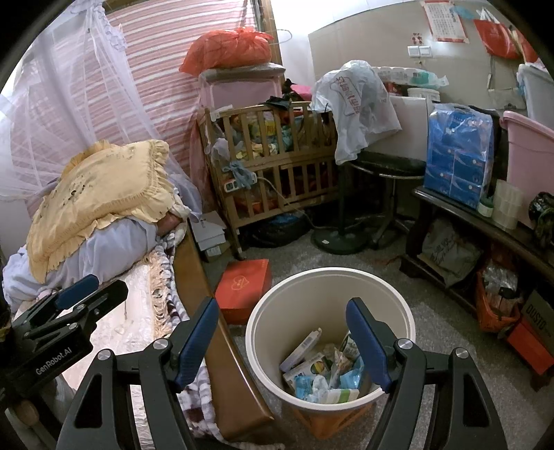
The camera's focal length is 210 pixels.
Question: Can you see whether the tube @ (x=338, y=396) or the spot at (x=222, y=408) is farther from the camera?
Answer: tube @ (x=338, y=396)

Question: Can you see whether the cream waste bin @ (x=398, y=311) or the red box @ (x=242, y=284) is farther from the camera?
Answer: red box

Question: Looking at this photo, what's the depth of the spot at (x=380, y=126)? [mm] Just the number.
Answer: 830

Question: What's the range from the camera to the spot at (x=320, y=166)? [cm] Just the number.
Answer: 123

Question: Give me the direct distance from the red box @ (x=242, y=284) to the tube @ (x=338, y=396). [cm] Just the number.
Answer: 67

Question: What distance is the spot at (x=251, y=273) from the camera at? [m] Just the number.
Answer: 0.97

